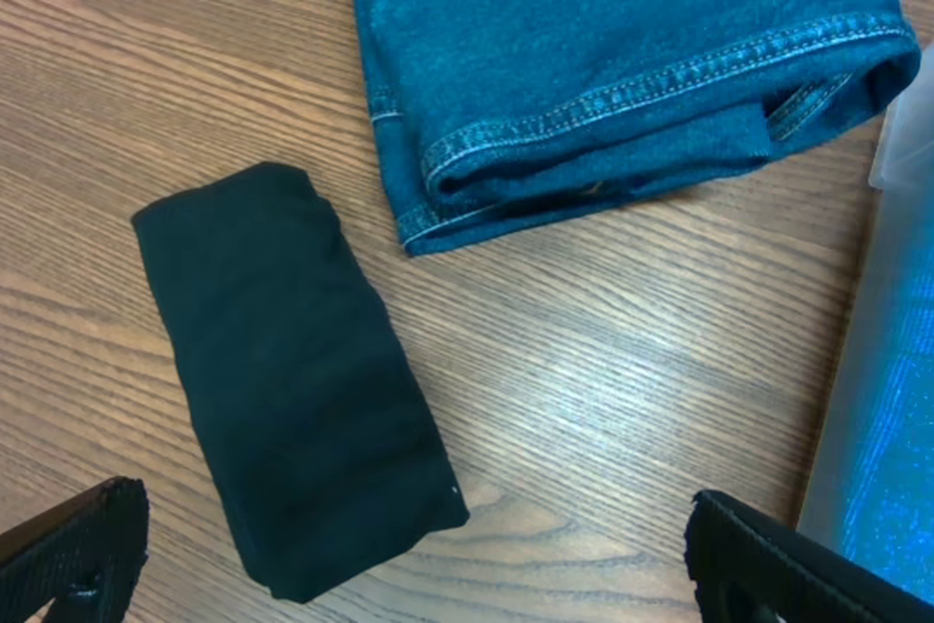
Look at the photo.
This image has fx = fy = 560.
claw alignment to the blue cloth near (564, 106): Right by 5.8 cm; up by 4.8 cm
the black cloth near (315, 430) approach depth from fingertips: 12.2 cm
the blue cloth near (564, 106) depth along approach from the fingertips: 15.9 cm
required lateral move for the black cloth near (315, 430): Left
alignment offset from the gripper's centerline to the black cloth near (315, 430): Left by 4.2 cm; down by 7.8 cm
